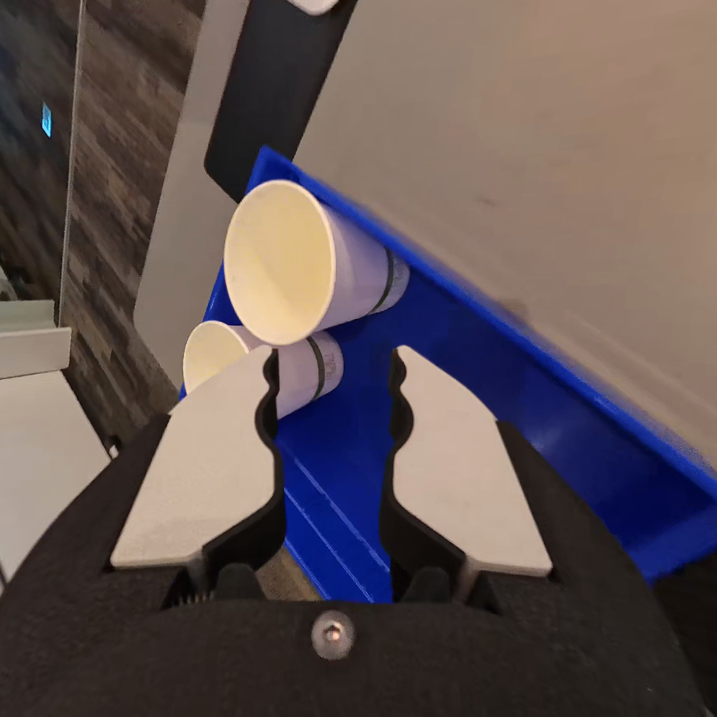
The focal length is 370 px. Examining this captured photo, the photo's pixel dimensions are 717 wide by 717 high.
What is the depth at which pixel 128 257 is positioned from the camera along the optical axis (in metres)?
2.00

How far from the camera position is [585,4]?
0.21 metres

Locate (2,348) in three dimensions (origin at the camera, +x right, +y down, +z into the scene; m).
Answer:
(-2.441, -0.059, 2.419)

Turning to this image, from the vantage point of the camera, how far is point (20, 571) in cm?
5.5

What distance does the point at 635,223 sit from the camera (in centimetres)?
21.2

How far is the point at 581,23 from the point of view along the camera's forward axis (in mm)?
214

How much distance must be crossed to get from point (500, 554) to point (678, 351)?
0.683 ft

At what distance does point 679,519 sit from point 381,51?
13.20 inches

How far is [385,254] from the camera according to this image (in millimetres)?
249

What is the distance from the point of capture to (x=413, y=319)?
0.29 meters

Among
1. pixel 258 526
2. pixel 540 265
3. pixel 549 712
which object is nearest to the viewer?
pixel 549 712

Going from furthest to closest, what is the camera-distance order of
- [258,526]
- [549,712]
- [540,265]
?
[540,265], [258,526], [549,712]

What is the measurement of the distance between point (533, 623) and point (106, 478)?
79 mm

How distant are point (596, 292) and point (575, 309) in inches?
0.54

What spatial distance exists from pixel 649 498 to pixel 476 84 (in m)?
0.26

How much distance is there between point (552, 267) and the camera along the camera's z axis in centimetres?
23.6

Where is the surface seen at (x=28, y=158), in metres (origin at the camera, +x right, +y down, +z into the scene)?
(-2.406, -1.443, 2.639)

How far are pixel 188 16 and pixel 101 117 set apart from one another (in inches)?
33.86

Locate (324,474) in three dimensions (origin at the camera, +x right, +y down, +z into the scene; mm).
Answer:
(-30, 101, 316)

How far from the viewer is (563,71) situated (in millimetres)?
221

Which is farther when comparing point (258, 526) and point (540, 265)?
point (540, 265)

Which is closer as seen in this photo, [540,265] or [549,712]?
[549,712]
